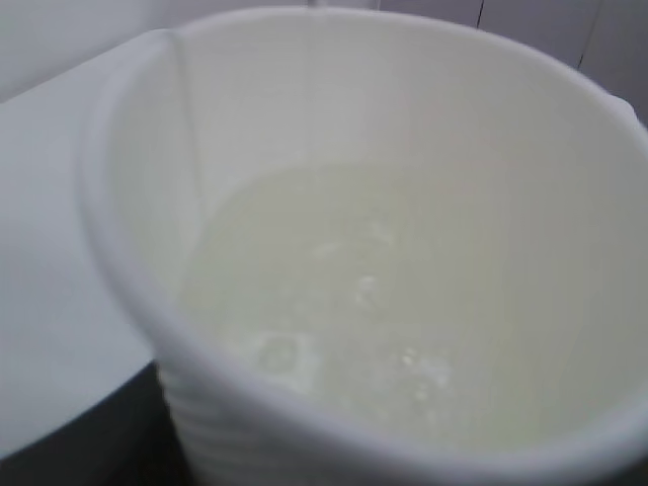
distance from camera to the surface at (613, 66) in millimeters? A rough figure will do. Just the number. 1322
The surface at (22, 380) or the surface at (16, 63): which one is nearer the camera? surface at (22, 380)
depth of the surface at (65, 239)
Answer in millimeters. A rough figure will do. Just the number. 319
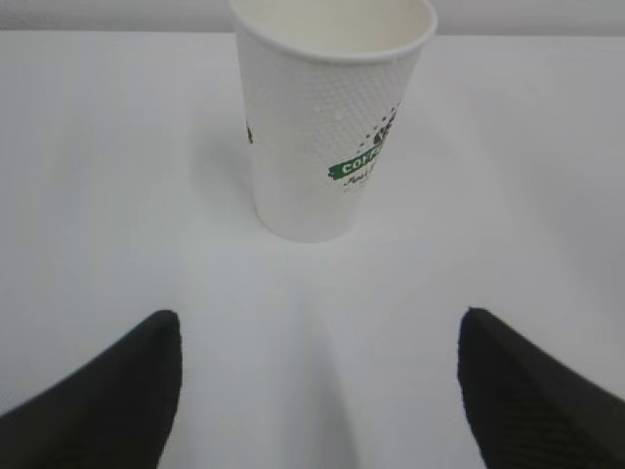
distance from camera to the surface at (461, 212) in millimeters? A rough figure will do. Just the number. 285
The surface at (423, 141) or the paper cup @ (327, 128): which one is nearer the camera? paper cup @ (327, 128)
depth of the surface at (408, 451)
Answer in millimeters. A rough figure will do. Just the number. 186
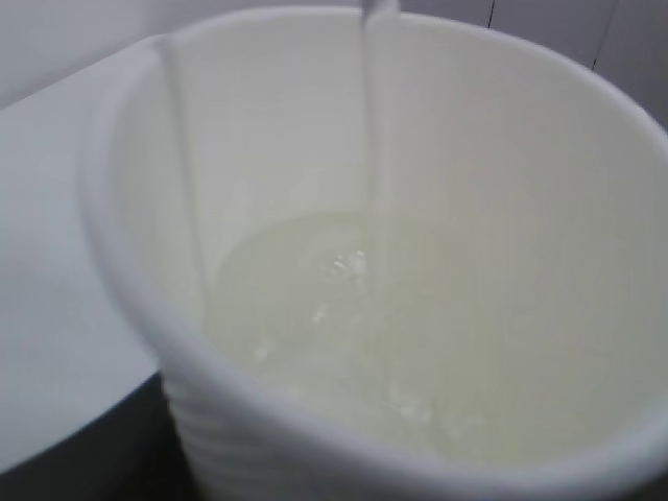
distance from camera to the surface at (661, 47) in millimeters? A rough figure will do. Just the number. 1277
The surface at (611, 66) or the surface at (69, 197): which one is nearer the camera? surface at (69, 197)
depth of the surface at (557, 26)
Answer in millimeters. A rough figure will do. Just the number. 1320
